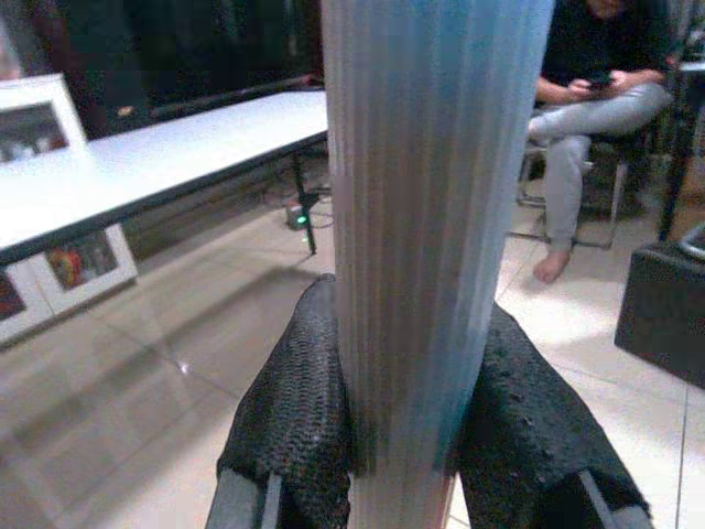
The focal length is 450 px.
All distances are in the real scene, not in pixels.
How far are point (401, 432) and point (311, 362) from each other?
16 millimetres

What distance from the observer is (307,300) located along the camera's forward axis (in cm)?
8.1

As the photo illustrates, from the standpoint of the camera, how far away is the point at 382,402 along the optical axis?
2.39 inches

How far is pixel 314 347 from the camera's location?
67mm

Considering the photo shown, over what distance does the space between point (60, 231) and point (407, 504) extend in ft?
2.32

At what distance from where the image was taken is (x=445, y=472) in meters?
0.07

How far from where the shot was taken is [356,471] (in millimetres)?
74

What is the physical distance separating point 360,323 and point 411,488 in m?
0.03

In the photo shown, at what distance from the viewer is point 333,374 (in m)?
0.06

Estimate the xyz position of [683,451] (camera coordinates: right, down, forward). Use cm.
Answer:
(69.4, 40.4, 93.7)

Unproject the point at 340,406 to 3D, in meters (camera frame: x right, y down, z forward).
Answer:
(-0.002, 0.020, 0.062)

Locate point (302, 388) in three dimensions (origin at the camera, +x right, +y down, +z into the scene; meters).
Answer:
(-0.007, 0.017, 0.061)

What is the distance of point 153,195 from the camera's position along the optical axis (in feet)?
2.40

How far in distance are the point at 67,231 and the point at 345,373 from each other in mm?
710

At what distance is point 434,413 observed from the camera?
0.199 feet

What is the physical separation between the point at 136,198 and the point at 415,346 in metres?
0.76

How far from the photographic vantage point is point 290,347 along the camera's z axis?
69mm
